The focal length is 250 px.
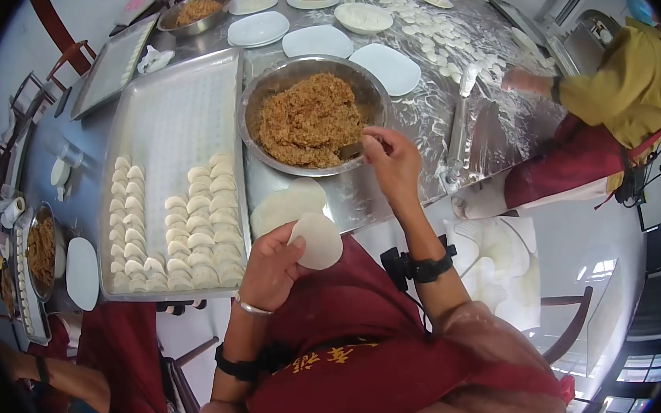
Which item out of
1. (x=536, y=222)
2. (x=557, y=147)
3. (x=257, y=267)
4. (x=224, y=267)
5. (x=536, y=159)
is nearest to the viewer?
(x=257, y=267)

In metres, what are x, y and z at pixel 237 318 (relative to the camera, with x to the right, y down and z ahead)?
(-0.119, 0.142, 0.271)

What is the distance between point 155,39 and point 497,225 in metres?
1.332

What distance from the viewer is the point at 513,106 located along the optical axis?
0.581m

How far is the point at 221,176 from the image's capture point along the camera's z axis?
433mm

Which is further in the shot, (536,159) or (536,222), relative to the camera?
(536,222)

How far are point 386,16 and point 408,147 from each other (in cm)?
55.6

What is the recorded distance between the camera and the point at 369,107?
0.476 meters

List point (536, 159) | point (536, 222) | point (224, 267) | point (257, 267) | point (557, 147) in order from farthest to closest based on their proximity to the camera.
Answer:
1. point (536, 222)
2. point (536, 159)
3. point (557, 147)
4. point (224, 267)
5. point (257, 267)

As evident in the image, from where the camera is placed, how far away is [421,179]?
488 mm

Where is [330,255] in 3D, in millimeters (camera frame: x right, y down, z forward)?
(0, 63, 310)

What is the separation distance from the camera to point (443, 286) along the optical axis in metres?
0.312

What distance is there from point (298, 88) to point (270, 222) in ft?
0.831

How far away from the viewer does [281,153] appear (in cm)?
42.6

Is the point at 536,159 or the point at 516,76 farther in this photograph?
the point at 536,159

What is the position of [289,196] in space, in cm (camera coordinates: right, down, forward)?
(-7.6, -1.8, 45.3)

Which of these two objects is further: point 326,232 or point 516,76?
point 516,76

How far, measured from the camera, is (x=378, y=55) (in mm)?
548

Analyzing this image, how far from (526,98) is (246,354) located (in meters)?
1.062

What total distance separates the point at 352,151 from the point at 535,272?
0.711 m

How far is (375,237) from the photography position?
3.588 feet

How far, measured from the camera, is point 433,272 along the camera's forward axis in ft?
1.027

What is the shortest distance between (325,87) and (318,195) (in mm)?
214
